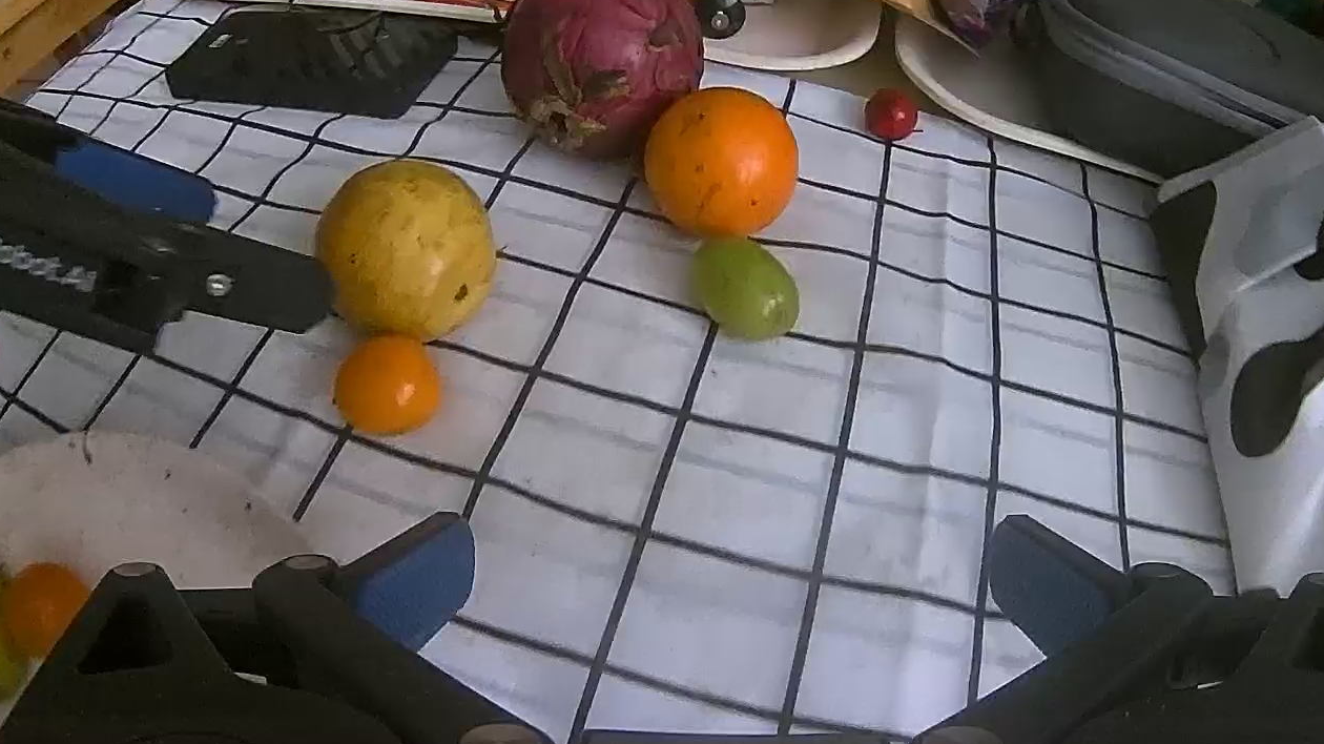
If you swept your gaze across the photo from one side edge to the other, which edge, right or left, should you start from to reach the small orange fruit at pixel [385, 384] as late as possible?
A. left
B. right
-> B
If a sheet were pulled sideways across the picture so it covered the green fruit at pixel [746, 288] before the small orange fruit at pixel [385, 384], which side would it come from, left or right?
A. right
B. left
-> A
